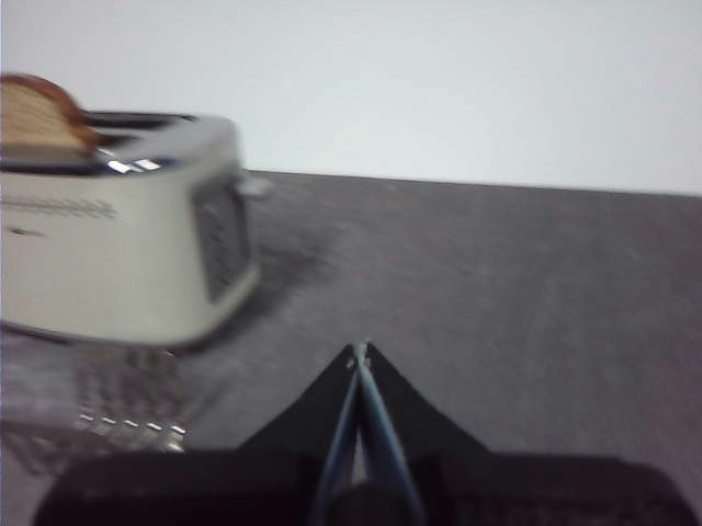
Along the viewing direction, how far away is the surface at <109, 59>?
approximately 0.809m
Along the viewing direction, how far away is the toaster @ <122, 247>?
approximately 0.367m
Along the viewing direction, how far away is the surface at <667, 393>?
approximately 0.377m
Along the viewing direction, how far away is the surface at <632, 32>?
approximately 0.624m
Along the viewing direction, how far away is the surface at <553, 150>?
approximately 0.716m
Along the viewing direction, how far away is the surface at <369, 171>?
approximately 0.802m
